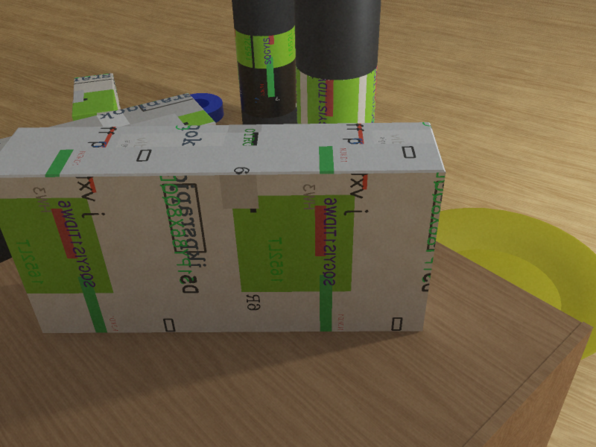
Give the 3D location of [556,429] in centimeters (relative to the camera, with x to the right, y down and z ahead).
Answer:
(20.1, 16.1, 48.3)

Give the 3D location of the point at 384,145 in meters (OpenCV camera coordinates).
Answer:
(0.036, -0.032, 0.258)

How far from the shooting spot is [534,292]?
1.959ft

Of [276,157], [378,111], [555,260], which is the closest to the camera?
[276,157]

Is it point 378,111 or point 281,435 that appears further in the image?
point 378,111

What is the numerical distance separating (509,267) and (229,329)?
16.12 inches

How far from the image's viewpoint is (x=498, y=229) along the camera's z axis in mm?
660

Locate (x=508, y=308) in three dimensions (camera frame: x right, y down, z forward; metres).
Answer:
(0.105, 0.043, 0.310)

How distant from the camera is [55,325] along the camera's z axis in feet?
0.98

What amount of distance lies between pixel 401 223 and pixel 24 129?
17.2cm

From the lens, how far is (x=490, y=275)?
32.9 cm

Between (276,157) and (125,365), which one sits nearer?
(276,157)

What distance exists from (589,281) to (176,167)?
1.576 ft

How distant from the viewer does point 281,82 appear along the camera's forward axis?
2.587 ft

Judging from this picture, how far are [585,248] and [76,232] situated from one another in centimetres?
52.1

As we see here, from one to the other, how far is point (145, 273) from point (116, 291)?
0.02m

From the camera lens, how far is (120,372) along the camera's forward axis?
11.16 inches

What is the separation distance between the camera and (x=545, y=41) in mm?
1099

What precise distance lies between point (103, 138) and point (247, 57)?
0.53m

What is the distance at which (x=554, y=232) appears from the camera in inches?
25.25

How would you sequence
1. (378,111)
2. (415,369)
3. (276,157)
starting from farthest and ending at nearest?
(378,111) → (415,369) → (276,157)

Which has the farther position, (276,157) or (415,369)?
(415,369)

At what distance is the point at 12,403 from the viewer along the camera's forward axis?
10.69 inches
